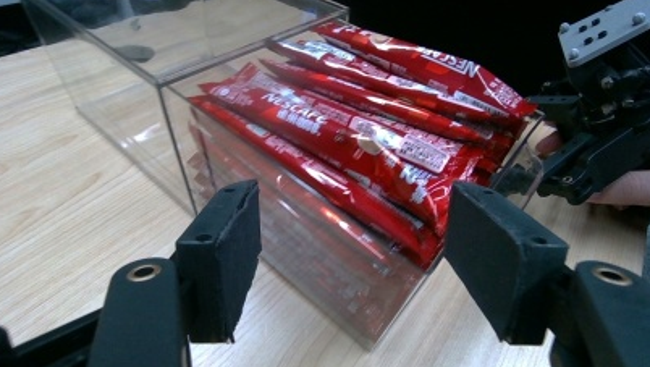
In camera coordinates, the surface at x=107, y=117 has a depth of 0.256 metres.
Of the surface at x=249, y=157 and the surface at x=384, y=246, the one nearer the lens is the surface at x=384, y=246.
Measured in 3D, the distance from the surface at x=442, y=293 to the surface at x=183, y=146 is 0.185 metres.
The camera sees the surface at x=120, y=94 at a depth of 0.210 metres.
